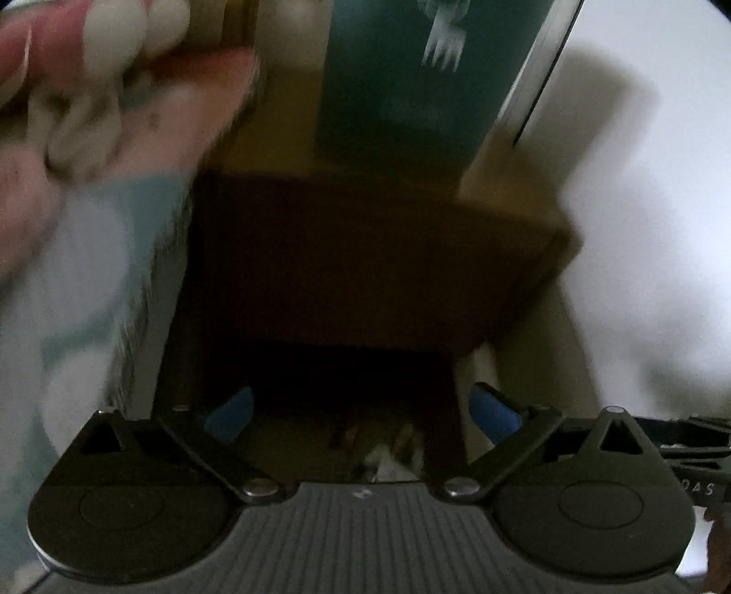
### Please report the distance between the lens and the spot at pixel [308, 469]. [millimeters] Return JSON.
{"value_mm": 569}

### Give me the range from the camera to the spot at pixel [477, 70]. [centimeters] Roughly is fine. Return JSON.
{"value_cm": 26}

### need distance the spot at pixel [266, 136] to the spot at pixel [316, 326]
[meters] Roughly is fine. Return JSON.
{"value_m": 0.31}

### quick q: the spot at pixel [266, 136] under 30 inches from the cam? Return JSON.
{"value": true}

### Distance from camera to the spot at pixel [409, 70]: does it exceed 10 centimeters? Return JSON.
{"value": true}

